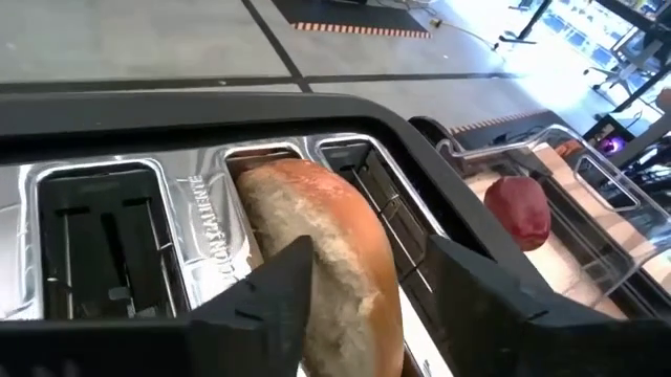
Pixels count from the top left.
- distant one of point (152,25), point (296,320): Point (152,25)
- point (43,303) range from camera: 0.09 metres
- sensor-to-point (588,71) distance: 3.25 metres
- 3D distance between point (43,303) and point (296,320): 0.07 metres
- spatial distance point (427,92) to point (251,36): 1.20 metres
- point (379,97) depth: 2.09 metres
